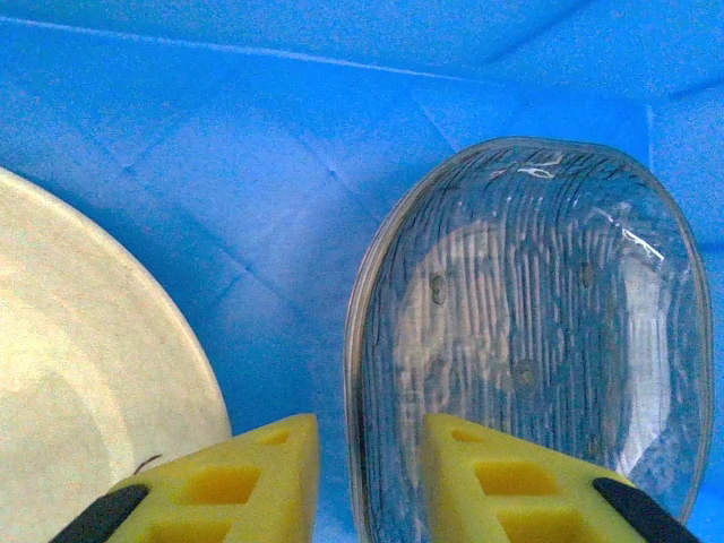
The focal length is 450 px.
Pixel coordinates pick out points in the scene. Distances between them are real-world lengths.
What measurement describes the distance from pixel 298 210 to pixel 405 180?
3.4 cm

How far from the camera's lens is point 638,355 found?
15.6 centimetres

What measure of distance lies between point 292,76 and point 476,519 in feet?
0.352

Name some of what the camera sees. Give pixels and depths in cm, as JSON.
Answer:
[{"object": "bin", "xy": [227, 148], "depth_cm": 11.1}, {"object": "cream plate", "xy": [79, 386], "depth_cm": 9.3}, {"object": "smoky-grey plate", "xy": [532, 318], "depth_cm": 14.2}]

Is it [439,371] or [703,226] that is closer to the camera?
[439,371]

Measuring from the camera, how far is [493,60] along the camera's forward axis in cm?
12.6

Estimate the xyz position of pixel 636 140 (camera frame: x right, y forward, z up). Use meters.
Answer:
(0.107, 0.173, 0.051)

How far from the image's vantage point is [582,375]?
0.499ft

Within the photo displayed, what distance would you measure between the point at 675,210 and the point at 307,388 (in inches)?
5.14

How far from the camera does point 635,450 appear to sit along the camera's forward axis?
15.6cm

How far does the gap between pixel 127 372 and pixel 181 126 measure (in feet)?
0.190

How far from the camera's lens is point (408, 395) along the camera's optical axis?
0.121 metres

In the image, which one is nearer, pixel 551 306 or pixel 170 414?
pixel 170 414

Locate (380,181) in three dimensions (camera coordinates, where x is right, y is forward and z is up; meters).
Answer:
(0.005, 0.128, 0.026)

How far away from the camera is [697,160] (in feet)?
0.537

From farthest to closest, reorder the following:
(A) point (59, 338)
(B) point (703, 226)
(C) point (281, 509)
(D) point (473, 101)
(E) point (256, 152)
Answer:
1. (B) point (703, 226)
2. (D) point (473, 101)
3. (E) point (256, 152)
4. (A) point (59, 338)
5. (C) point (281, 509)

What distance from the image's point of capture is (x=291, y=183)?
0.386 feet

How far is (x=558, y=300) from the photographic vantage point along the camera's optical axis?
0.480ft
